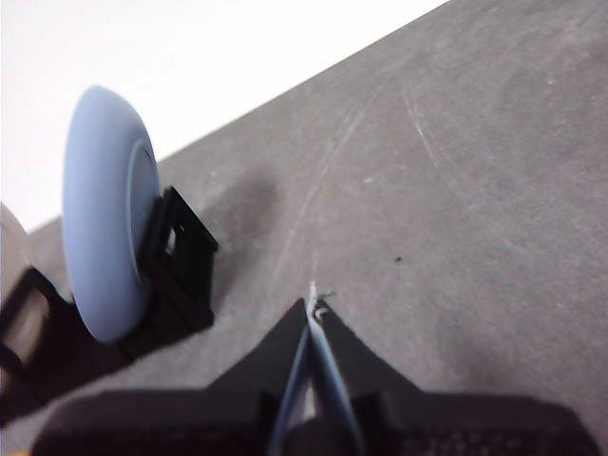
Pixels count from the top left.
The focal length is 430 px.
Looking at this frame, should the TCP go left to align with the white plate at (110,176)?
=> Yes.
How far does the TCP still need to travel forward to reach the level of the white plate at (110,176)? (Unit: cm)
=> 15.5
